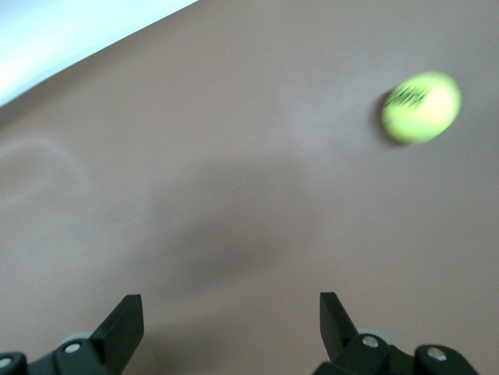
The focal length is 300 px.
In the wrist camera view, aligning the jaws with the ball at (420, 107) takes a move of 18.0 centimetres right and 12.4 centimetres up.
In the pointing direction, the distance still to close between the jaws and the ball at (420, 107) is 14.7 centimetres.
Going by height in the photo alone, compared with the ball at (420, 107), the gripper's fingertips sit lower.
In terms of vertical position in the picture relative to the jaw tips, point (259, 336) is further down.
